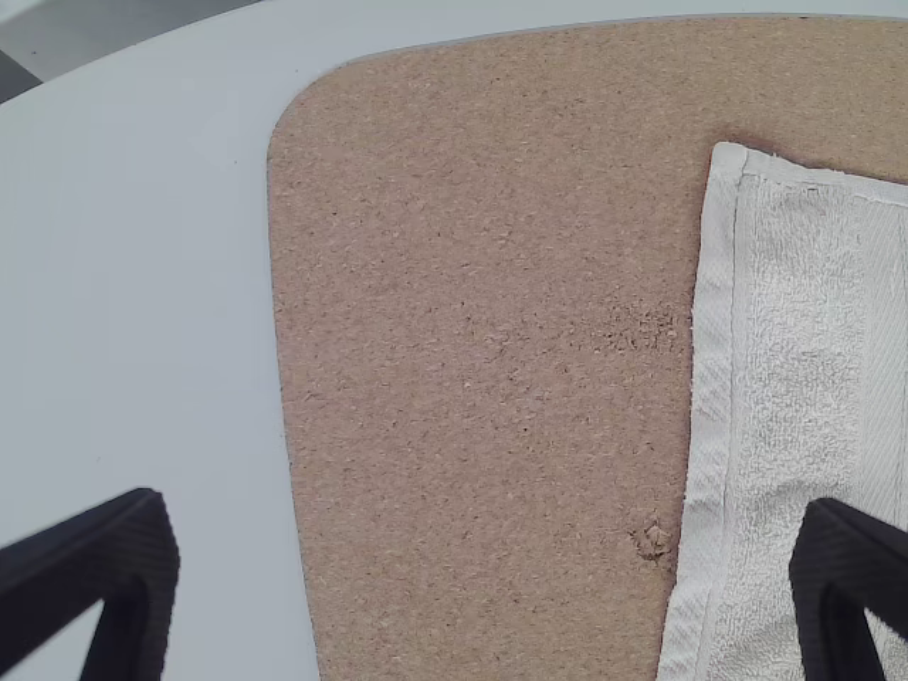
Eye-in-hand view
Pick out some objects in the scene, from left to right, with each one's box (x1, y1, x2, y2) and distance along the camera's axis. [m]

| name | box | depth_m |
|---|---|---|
| brown cork board | [270, 18, 908, 681] | 0.266 |
| white towel | [658, 143, 908, 681] | 0.251 |

